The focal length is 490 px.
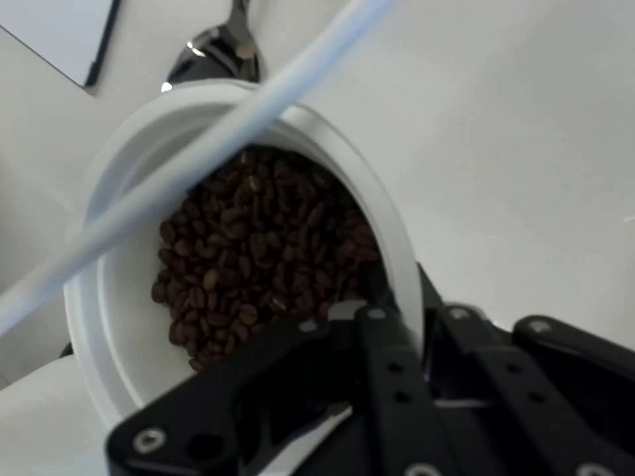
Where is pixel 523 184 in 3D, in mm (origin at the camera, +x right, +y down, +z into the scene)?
(85, -22, 205)

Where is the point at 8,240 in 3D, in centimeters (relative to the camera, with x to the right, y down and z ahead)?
(-22.1, 0.2, 34.1)

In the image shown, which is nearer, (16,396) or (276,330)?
(276,330)

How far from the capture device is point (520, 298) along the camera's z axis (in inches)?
8.51

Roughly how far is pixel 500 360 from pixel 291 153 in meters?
0.101

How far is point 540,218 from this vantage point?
0.674ft

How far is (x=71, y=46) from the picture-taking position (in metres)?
0.274

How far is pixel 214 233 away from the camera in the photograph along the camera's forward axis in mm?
193

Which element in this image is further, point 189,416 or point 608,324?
point 608,324

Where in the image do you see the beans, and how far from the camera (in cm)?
(257, 251), 18.4 cm

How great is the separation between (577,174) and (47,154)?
297mm

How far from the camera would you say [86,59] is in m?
0.272

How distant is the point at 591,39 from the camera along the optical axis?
18.5cm

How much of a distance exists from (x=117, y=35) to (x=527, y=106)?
212mm

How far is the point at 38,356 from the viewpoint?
0.361 metres

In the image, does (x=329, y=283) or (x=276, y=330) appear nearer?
(x=276, y=330)

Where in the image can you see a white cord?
(151,196)

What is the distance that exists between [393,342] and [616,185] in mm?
136

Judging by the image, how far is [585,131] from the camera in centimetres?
19.2
